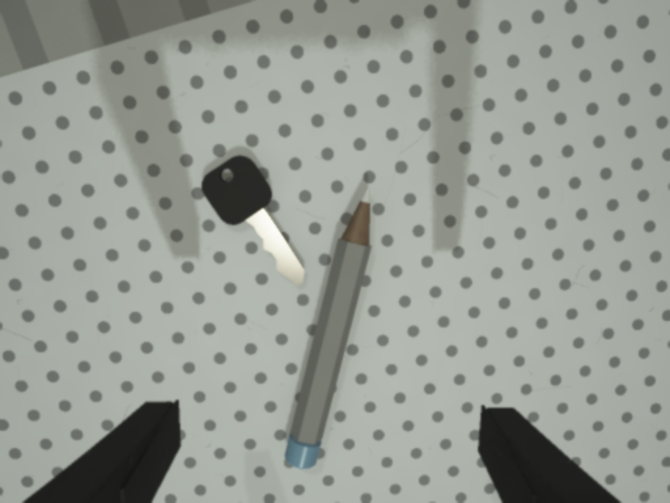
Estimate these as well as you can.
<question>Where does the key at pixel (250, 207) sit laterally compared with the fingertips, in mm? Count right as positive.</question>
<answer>-25</answer>
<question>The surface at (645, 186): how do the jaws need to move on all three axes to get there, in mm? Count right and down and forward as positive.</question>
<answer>(103, -52, 59)</answer>
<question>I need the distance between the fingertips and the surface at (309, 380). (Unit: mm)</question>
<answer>43</answer>
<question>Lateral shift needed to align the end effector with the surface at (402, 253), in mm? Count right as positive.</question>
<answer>23</answer>
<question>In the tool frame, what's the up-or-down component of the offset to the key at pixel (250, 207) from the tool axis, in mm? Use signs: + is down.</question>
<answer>-46</answer>
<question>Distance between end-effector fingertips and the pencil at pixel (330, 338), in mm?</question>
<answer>42</answer>
